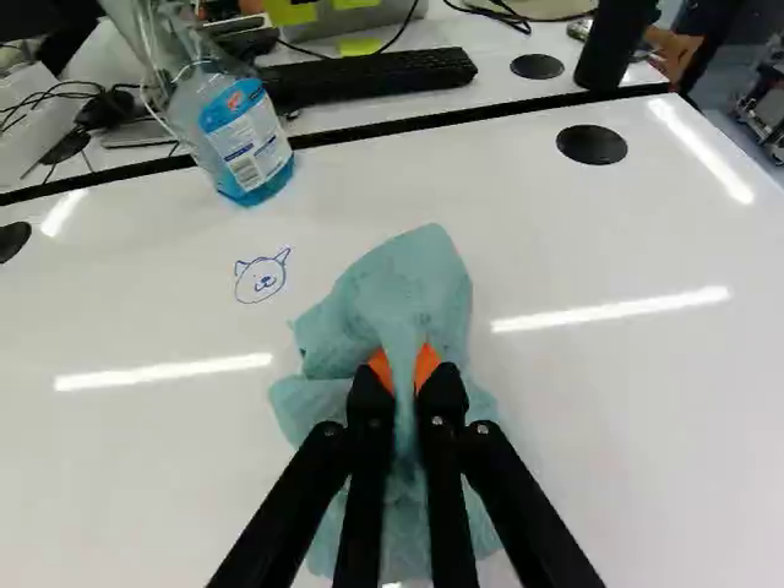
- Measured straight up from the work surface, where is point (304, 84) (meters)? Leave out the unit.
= 0.031
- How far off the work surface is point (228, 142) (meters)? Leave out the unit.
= 0.077
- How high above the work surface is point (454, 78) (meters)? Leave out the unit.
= 0.017
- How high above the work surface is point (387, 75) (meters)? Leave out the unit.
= 0.029
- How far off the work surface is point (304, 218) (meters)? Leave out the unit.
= 0.000
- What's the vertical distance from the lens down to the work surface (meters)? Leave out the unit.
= 0.252
